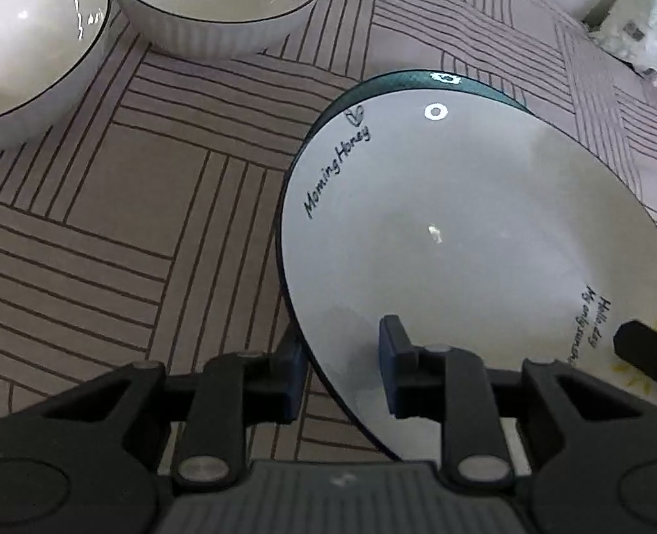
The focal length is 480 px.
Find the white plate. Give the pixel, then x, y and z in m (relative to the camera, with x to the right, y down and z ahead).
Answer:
(463, 234), at (0.062, -0.014, 0.214)

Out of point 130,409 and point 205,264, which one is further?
point 205,264

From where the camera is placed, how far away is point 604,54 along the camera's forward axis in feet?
1.319

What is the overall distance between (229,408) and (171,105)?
0.198m

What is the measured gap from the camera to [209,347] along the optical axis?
0.662ft

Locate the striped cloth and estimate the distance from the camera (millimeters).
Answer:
(47, 234), 193 millimeters

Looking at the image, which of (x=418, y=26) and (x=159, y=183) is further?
(x=418, y=26)

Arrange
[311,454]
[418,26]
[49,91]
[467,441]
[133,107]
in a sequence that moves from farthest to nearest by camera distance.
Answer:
[418,26], [133,107], [311,454], [49,91], [467,441]

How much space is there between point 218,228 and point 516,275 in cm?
14.1

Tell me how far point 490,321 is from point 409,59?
191 mm

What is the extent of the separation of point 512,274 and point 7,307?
230 millimetres

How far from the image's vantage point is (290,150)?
245mm

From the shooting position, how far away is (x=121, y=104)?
8.82 inches

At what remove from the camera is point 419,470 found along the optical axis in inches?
2.53

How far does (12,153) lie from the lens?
197 mm

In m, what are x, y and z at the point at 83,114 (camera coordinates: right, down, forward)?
(-0.127, -0.076, 0.216)

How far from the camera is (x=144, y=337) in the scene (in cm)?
19.4

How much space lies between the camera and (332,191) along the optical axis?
0.619 feet

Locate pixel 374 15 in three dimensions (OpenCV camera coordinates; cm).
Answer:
(3.2, -17.5, 30.2)
